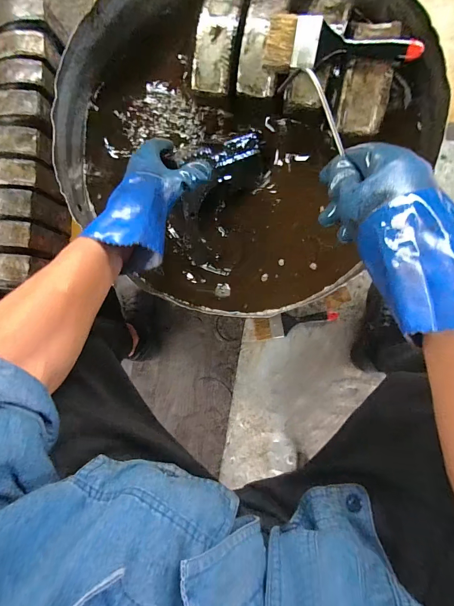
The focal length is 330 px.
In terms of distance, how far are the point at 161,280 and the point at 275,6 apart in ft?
1.48

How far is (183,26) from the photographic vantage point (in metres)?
0.65

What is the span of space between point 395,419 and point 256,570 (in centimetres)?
23.6

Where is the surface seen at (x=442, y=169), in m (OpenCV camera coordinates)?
(0.542, -0.336, 0.818)

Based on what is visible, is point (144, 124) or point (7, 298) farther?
point (144, 124)

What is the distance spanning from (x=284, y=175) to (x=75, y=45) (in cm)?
38.8

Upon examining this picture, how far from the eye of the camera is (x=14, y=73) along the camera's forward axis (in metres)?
0.80

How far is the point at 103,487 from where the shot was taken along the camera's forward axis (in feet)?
0.82

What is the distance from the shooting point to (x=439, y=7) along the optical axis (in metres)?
0.86

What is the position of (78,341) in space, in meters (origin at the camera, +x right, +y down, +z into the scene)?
(-0.164, 0.042, 0.359)

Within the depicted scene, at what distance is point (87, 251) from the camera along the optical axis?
0.36 m

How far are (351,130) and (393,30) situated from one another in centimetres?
13.9

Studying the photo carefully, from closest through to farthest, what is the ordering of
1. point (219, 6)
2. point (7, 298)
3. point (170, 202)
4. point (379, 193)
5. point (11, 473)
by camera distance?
point (11, 473) < point (379, 193) < point (7, 298) < point (170, 202) < point (219, 6)

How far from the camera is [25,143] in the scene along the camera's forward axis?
0.78 metres

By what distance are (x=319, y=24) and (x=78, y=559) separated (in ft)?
2.03

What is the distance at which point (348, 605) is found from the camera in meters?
0.20

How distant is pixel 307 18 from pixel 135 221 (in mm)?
374

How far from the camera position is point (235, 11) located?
1.597 feet

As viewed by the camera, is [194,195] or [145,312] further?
[145,312]

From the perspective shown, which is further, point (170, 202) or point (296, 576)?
point (170, 202)

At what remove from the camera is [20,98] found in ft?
2.56

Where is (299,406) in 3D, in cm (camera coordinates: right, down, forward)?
(18.5, 26.5, 83.4)

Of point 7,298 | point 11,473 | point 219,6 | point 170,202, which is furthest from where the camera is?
point 219,6
